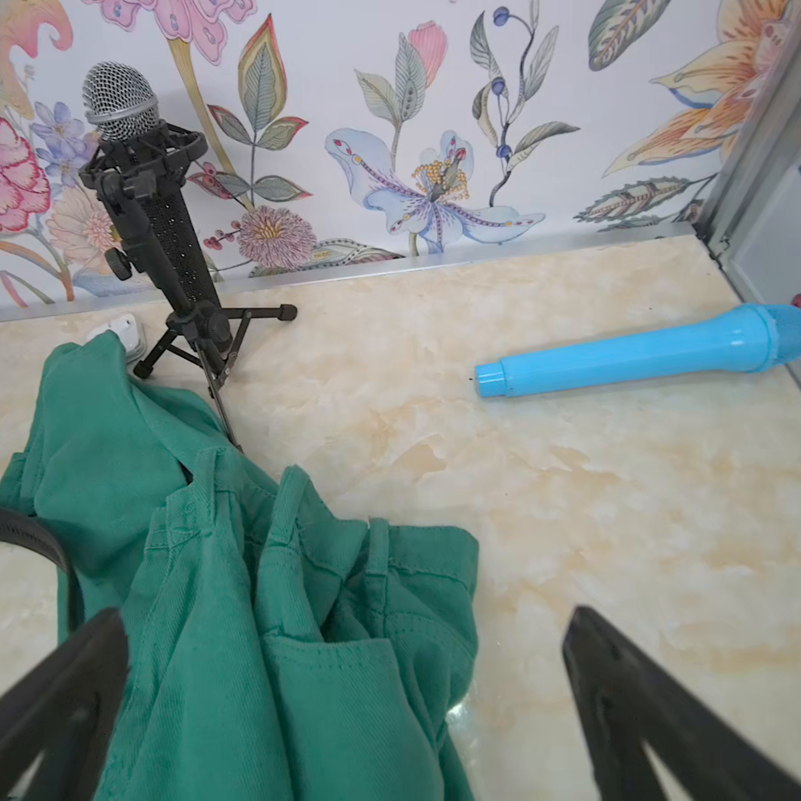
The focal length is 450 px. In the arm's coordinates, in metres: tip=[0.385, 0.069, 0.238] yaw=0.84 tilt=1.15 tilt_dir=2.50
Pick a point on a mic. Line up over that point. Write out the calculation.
Mic: pixel (757, 338)
Spot straight below the gripper: (400, 711)
Offset right in the picture ≈ 0.266 m
Offset up in the picture ≈ 0.209 m
Picture right, in the arm's axes = (cos(yaw), sin(yaw)) = (cos(0.84), sin(0.84)) = (0.667, 0.745)
Picture up, in the arm's axes = (-sin(yaw), cos(yaw)) = (-0.745, 0.667)
Move = offset right · picture right + offset up · picture up = 0.266 · (0.667, 0.745) + 0.209 · (-0.745, 0.667) = (0.022, 0.338) m
Goal = tip + move = (0.385, 0.069) + (0.022, 0.338) = (0.407, 0.407) m
Distance to move = √(0.022² + 0.338²) = 0.339 m
Lined up before the move (within 0.02 m)? 0.339 ≥ 0.02, so no
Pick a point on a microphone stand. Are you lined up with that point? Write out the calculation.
Microphone stand: pixel (134, 171)
Spot straight below the gripper: (400, 711)
Offset right in the picture ≈ -0.150 m
Offset up in the picture ≈ 0.270 m
Picture right, in the arm's axes = (cos(yaw), sin(yaw)) = (cos(0.84), sin(0.84)) = (0.667, 0.745)
Picture up, in the arm's axes = (-sin(yaw), cos(yaw)) = (-0.745, 0.667)
Move = offset right · picture right + offset up · picture up = -0.150 · (0.667, 0.745) + 0.270 · (-0.745, 0.667) = (-0.301, 0.068) m
Goal = tip + move = (0.385, 0.069) + (-0.301, 0.068) = (0.084, 0.137) m
Distance to move = √((-0.301)² + 0.068²) = 0.309 m
Lined up (within 0.02 m)? 0.309 ≥ 0.02, so no
